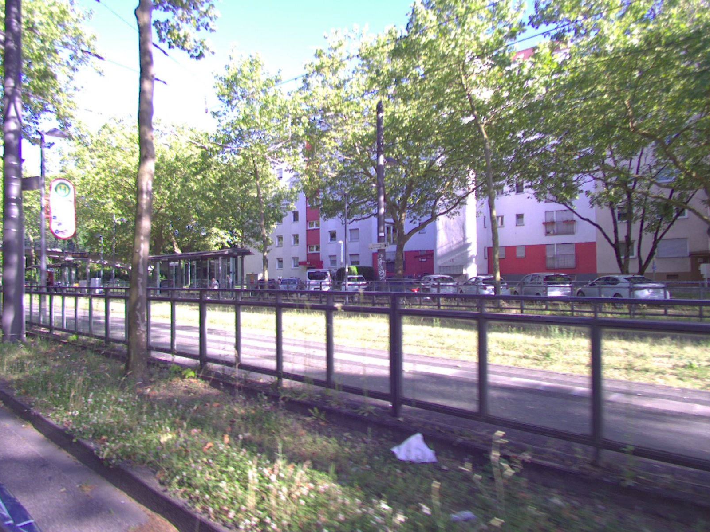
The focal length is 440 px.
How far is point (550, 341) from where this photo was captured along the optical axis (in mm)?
9425

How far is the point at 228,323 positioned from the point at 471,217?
28.6m

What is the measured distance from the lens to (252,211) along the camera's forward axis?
117 ft

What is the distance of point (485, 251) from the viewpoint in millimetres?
40737

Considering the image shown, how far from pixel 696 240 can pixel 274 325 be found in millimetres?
33831

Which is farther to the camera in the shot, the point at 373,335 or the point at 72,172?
the point at 72,172

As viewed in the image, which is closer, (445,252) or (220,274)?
(220,274)

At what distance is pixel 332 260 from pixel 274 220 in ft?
46.1

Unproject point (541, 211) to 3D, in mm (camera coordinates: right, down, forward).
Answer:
(15926, -4564, 38517)

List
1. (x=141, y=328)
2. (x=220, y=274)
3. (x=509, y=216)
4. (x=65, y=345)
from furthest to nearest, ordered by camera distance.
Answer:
(x=509, y=216), (x=220, y=274), (x=141, y=328), (x=65, y=345)

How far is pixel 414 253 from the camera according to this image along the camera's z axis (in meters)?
45.0

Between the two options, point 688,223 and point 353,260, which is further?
point 353,260

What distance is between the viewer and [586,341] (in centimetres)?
938

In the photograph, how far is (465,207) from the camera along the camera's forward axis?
3775cm

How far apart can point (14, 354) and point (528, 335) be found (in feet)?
32.9

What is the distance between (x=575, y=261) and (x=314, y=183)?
73.4 feet

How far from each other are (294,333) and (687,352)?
26.0 feet

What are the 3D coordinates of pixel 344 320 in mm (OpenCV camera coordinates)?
(-347, 1704, 14125)

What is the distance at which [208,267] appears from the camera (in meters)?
71.1

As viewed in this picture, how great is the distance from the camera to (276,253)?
2176 inches

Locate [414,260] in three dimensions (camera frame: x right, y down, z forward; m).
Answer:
(6.02, -0.50, 44.95)

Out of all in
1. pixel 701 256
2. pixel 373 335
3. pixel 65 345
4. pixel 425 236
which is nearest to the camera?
pixel 65 345

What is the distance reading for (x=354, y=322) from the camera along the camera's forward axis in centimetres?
1321
